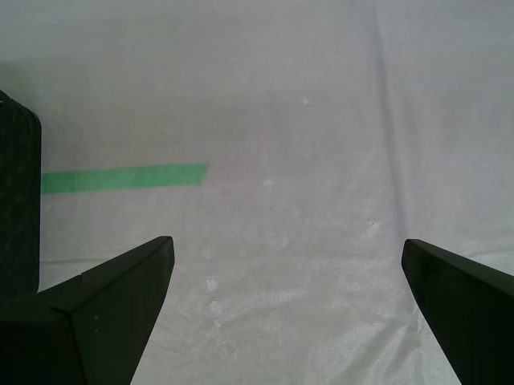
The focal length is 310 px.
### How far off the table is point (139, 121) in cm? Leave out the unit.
0.0

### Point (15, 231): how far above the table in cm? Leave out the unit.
2.8

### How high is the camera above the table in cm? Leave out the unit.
26.4

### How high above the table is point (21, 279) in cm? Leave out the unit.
2.0

